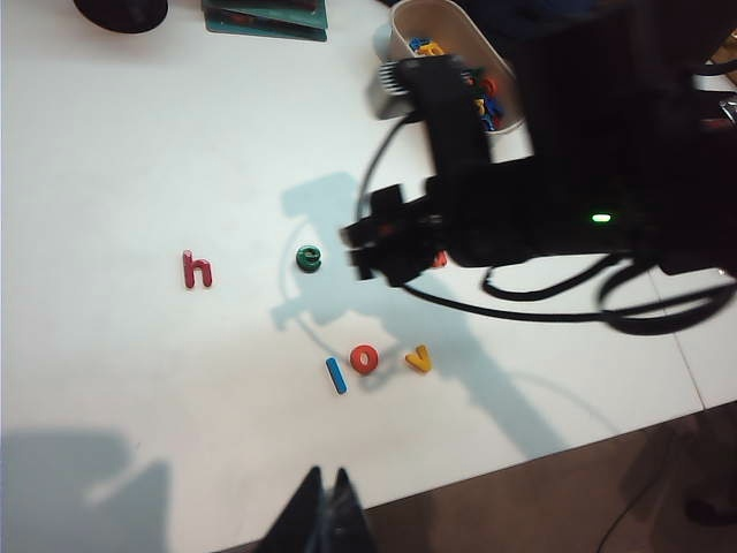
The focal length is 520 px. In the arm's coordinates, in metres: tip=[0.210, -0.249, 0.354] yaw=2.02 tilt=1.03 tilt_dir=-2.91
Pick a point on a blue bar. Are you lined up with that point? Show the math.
Blue bar: pixel (334, 368)
Spot straight below the gripper: (203, 533)
Error right in the image ≈ 0.084 m
Error up in the image ≈ 0.127 m
Image right, in the arm's axes = (cos(yaw), sin(yaw)) = (cos(2.02), sin(2.02)) = (-0.434, 0.901)
Image up, in the arm's axes = (-sin(yaw), cos(yaw)) = (-0.901, -0.434)
Move = error right × image right + error up × image up = 0.084 × (-0.434, 0.901) + 0.127 × (-0.901, -0.434) = (-0.151, 0.021) m
New position = tip + move = (0.210, -0.249) + (-0.151, 0.021) = (0.059, -0.228) m
Length of the move = √((-0.151)² + 0.021²) = 0.152 m
Lined up (within 0.02 m)? 0.152 ≥ 0.02, so no
